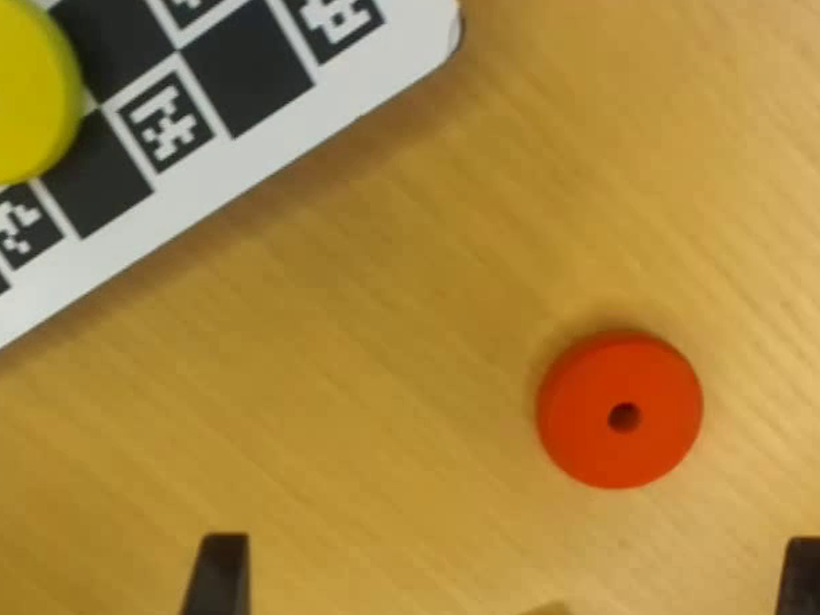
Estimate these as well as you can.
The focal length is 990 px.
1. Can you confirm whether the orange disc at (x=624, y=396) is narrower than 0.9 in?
No
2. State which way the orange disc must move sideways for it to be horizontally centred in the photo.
Left
